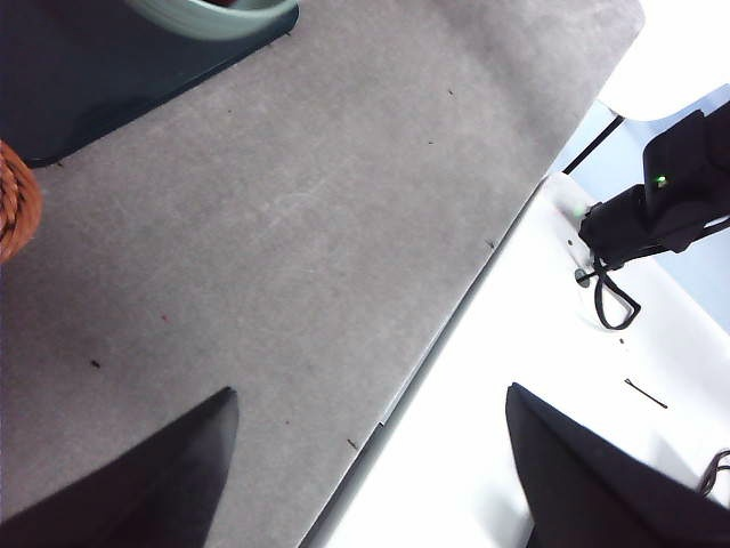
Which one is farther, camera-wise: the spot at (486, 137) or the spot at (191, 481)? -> The spot at (486, 137).
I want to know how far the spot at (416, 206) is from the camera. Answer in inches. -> 17.0 in.
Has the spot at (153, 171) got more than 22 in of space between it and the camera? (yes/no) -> No.
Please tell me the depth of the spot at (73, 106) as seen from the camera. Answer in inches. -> 12.5 in.
